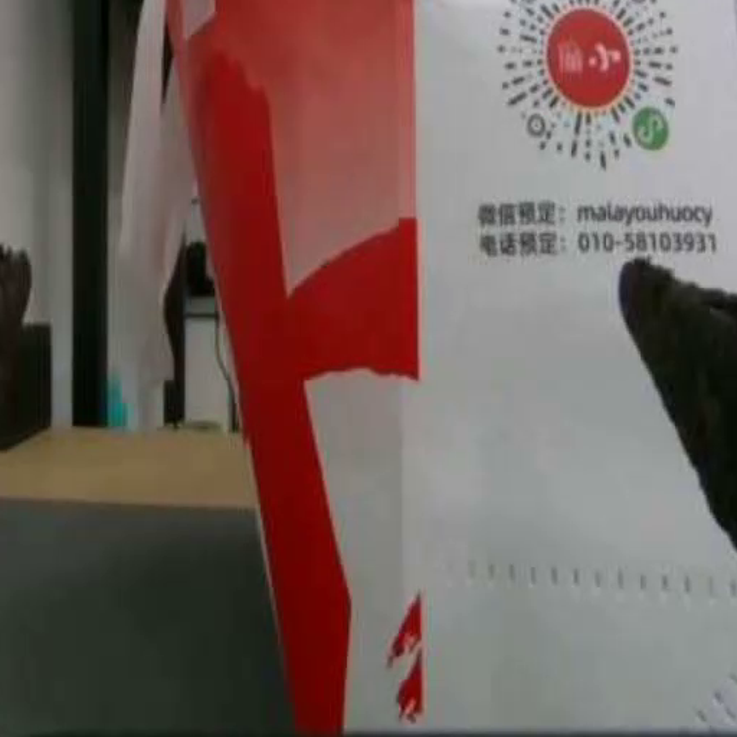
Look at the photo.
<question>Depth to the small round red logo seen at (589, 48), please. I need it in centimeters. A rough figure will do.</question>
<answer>approx. 18 cm</answer>
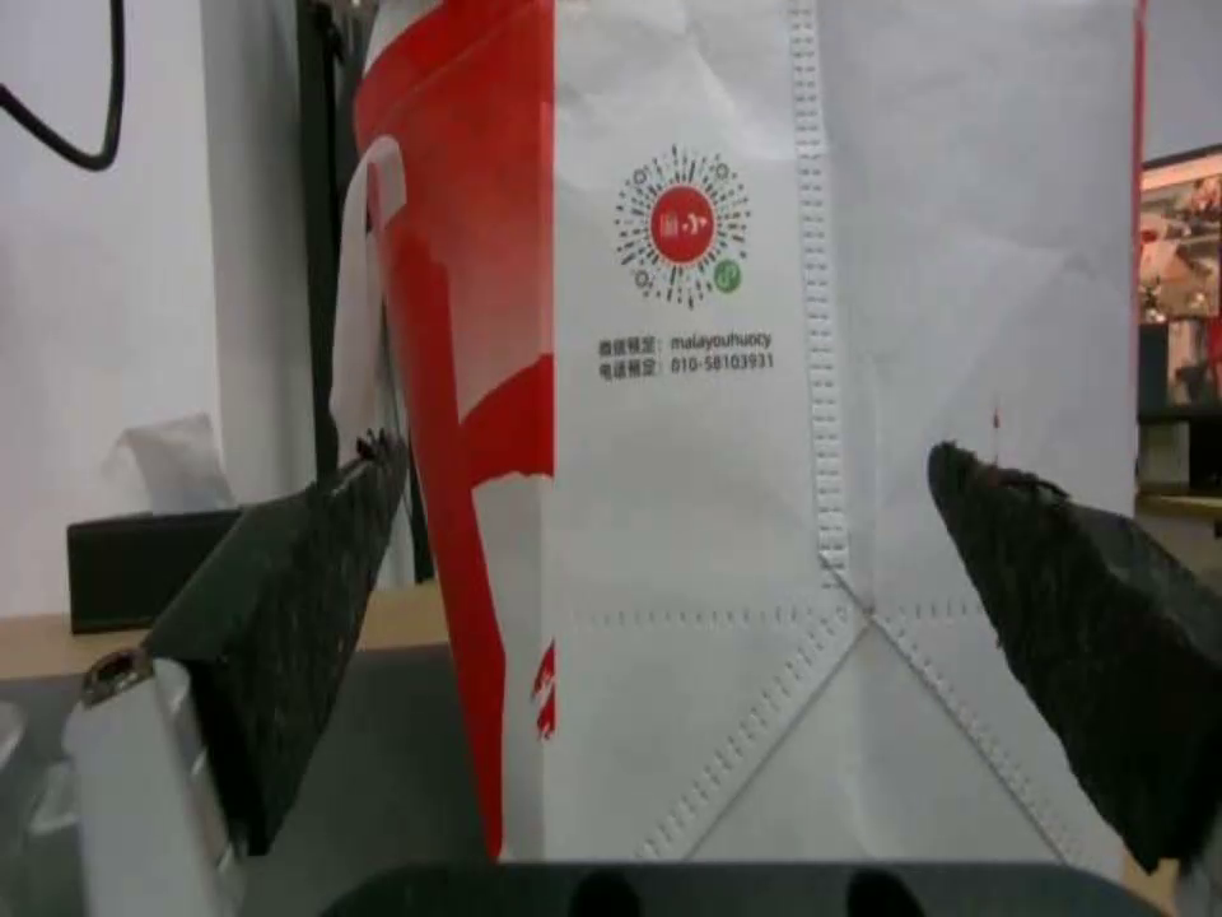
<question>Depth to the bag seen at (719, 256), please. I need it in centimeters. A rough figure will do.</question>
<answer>approx. 21 cm</answer>
